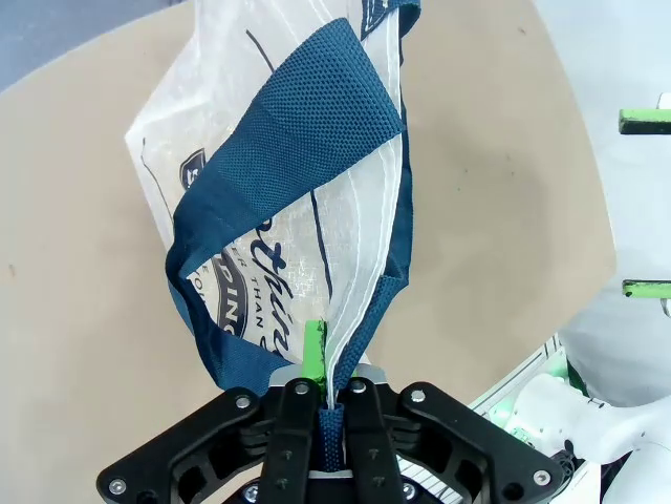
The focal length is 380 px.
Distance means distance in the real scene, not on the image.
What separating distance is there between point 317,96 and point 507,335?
516 millimetres

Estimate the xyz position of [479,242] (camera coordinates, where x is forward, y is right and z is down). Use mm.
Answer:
(484, 205, -24)

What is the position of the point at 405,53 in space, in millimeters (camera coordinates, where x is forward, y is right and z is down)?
(439, 102, -269)

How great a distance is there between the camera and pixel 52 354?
1.041ft

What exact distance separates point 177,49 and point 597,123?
2.483 feet

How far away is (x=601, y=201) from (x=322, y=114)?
2.469 feet

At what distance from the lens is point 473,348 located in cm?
48.5

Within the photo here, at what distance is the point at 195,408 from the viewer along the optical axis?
36.6 centimetres

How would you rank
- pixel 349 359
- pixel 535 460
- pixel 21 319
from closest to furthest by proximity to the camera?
1. pixel 535 460
2. pixel 349 359
3. pixel 21 319

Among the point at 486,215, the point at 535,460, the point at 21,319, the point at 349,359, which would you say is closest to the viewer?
the point at 535,460

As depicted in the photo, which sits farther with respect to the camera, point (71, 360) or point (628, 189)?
point (628, 189)

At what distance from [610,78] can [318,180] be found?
763 mm

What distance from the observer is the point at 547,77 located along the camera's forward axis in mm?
553

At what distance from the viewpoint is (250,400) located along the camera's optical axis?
0.11m

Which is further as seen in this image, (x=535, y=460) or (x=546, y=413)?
(x=546, y=413)

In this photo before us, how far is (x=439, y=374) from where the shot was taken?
465 mm

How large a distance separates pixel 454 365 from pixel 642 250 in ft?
1.78

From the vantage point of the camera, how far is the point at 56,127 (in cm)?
31.6

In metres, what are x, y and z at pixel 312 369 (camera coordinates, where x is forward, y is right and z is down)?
(0.121, -0.005, 0.036)

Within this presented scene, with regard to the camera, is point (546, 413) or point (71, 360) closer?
point (71, 360)

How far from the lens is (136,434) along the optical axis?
0.34 meters

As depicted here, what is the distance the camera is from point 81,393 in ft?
1.07

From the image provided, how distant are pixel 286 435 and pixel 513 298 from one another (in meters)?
0.51
